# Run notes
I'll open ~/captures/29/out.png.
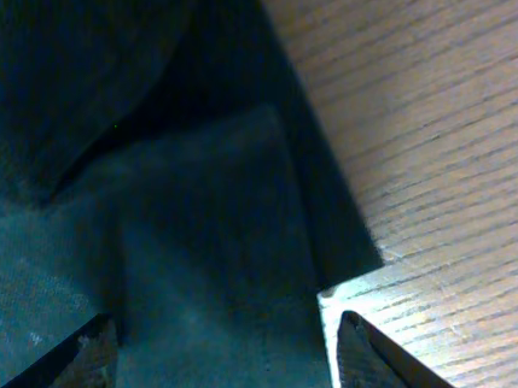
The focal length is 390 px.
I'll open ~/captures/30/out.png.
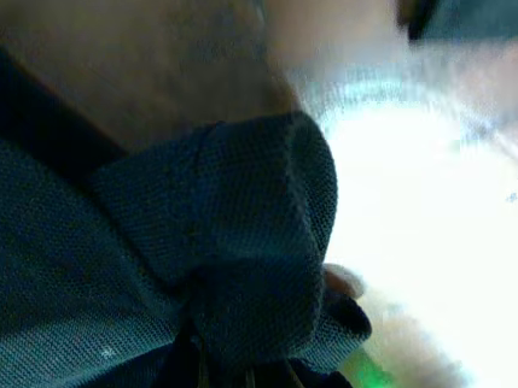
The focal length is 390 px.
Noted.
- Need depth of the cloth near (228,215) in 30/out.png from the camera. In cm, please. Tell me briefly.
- Around 7.0 cm.
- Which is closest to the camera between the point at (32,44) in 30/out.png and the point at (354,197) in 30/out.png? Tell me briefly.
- the point at (32,44) in 30/out.png
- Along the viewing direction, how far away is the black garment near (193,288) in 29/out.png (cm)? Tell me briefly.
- Close to 10.0 cm.
